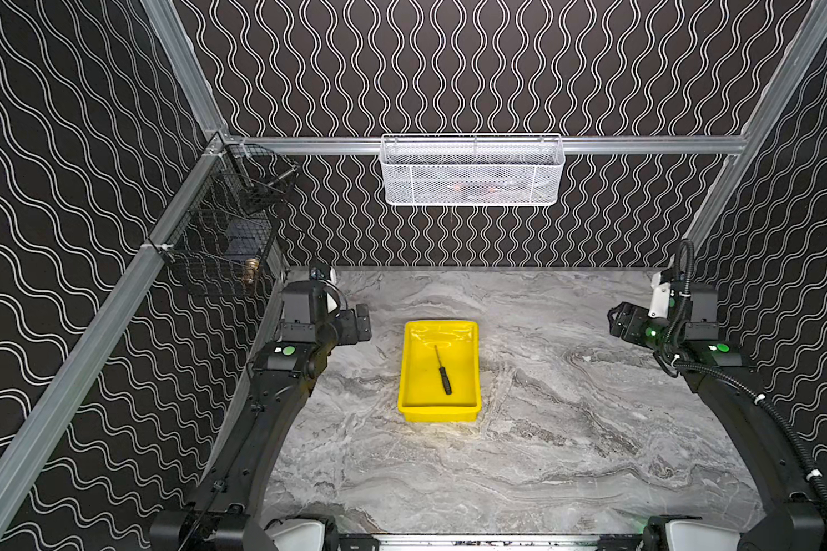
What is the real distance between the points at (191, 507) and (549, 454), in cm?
67.4
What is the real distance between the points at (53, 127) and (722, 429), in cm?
129.1
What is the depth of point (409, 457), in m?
0.886
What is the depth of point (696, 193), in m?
1.063
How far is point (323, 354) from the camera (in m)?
0.598
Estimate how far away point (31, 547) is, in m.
0.536
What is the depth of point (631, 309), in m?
0.734
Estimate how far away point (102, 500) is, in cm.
65.1
